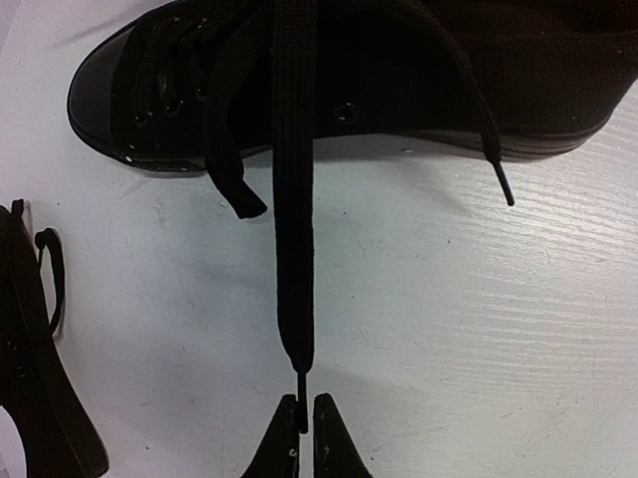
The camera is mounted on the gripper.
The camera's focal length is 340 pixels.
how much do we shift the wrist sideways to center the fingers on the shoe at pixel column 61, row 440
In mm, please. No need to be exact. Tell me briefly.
Just about 182 mm to the left.
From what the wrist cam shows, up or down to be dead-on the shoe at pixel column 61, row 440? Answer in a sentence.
That's a move down.
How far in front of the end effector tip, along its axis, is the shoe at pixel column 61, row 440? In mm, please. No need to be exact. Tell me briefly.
About 24 mm, forward only.
